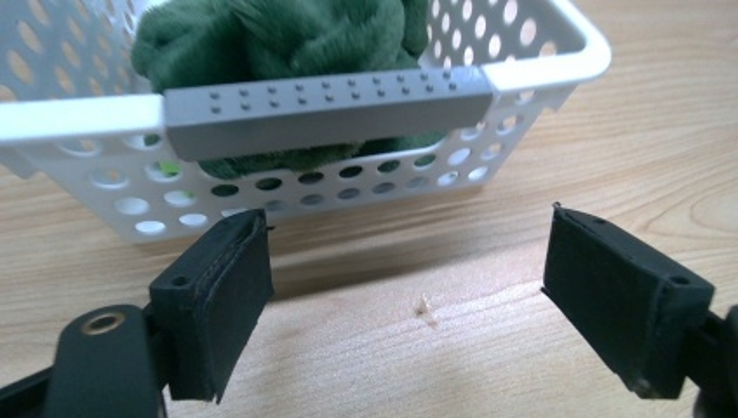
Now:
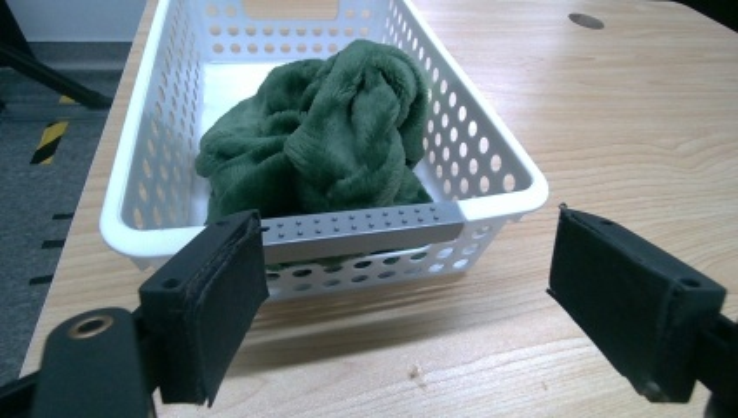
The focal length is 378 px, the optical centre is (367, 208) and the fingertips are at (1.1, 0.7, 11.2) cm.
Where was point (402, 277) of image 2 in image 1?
[404, 193]
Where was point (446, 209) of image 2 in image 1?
[467, 76]
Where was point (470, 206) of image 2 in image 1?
[502, 73]
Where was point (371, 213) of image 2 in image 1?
[355, 79]
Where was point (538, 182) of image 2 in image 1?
[596, 42]
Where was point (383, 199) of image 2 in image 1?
[374, 68]
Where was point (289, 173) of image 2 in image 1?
[238, 37]
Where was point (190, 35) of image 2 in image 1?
out of view
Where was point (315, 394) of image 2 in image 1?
[296, 338]
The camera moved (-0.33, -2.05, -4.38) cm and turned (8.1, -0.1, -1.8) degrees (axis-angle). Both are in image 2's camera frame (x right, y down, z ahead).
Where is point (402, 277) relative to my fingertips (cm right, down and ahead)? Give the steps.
Match in image 1: (404, 193)
Lens distortion: small
With the camera's turn undone = (404, 193) rotated by (-8.1, 0.1, 1.8) degrees = (404, 248)
Shift in y = 248 - 277 = -29 px
Pixels from centre = 248 - 208 = 40 px
Depth = (focal length * move down - pixels from centre * move ahead) / shift = (378 * (-2.05) - 40 * (-4.38)) / (-29) = (-774.9 - (-175.2)) / (-29) = -599.7 / (-29) = 20.7 cm
Right of the camera = (x - centre x) * depth / focal length = (402 - 367) * 20.7 / 378 = 1.9 cm
Down from the camera = (y - centre y) * depth / focal length = (277 - 208) * 20.7 / 378 = 3.8 cm
From the fingertips = (right, down, depth) - fingertips = (1.9, 3.8, 20.7) - (1.1, 0.7, 11.2) = (0.8, 3.1, 9.5) cm
Would closing now pinch that exact spot? no
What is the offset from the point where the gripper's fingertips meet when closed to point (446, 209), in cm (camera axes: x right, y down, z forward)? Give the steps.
Match in image 1: (467, 76)
Lens distortion: small
With the camera's turn undone = (467, 76) rotated by (-8.1, 0.1, 1.8) degrees = (467, 136)
Shift in y = 136 - 209 = -73 px
Pixels from centre = 136 - 208 = -72 px
Depth = (focal length * move down - pixels from centre * move ahead) / shift = (378 * (-2.05) - (-72) * (-4.38)) / (-73) = (-774.9 - 315.36) / (-73) = -1090.26 / (-73) = 14.9 cm
Right of the camera = (x - centre x) * depth / focal length = (446 - 367) * 14.9 / 378 = 3.1 cm
Down from the camera = (y - centre y) * depth / focal length = (209 - 208) * 14.9 / 378 = 0.0 cm
From the fingertips = (right, down, depth) - fingertips = (3.1, 0.0, 14.9) - (1.1, 0.7, 11.2) = (2.0, -0.7, 3.7) cm
Would closing now pinch that exact spot? no
